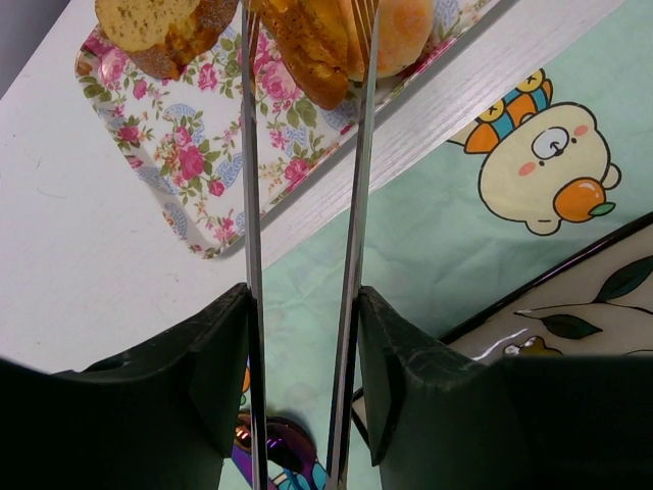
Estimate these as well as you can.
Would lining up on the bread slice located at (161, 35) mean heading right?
No
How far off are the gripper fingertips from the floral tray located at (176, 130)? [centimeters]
Looks like 22.3 cm.
